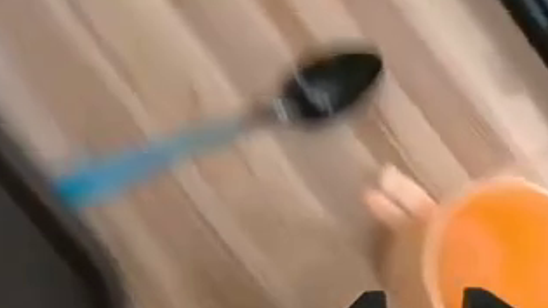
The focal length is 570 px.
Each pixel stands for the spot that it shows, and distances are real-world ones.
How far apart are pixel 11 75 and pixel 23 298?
0.12m

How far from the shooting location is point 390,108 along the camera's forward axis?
362 millimetres

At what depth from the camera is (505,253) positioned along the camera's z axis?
278 millimetres

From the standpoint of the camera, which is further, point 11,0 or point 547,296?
point 11,0

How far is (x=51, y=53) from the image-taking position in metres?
0.34

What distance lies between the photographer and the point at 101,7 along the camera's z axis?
1.159 ft

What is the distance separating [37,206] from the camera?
31.2 centimetres

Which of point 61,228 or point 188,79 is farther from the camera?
point 188,79

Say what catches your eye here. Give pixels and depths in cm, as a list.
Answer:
- orange cup (507,256): 27.8 cm

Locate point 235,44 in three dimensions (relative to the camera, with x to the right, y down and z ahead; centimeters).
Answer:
(-2.1, -6.5, 35.8)

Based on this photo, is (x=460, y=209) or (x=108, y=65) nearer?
(x=460, y=209)

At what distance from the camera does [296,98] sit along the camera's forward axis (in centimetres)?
34.7

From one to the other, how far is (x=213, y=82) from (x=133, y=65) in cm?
4.5

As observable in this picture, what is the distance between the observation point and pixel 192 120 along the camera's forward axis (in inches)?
13.61

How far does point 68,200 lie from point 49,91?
2.45 inches

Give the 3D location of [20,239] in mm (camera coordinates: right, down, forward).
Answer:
(-132, 46, 318)

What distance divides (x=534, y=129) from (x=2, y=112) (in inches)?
12.86

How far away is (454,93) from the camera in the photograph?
0.37 m
